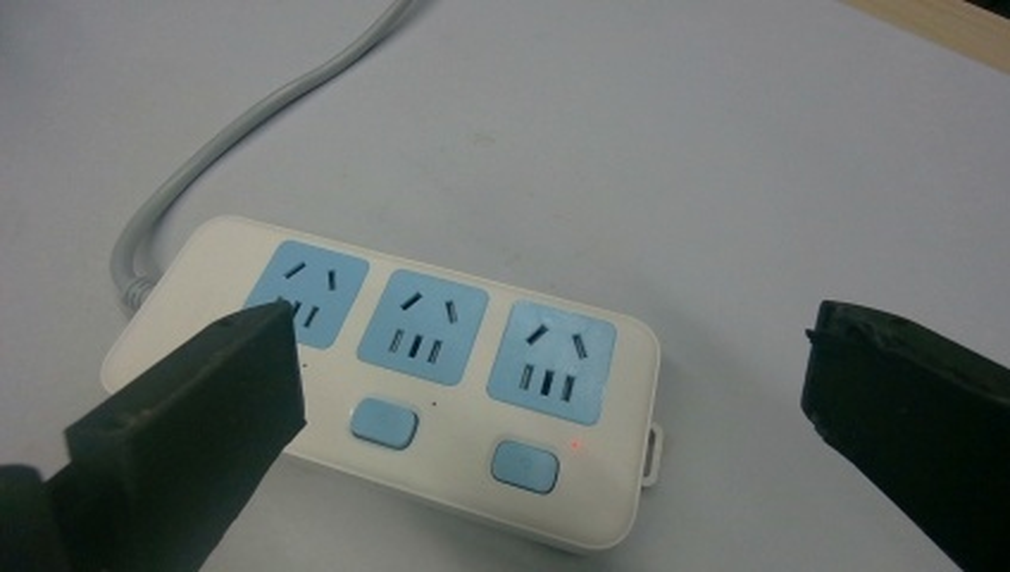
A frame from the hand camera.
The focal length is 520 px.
Input: Measure the width of the button located at (527, 465) from the image.
Output: 1.1 cm.
Input: I'm curious how long the button located at (527, 465) is.
Output: 1.8 cm.
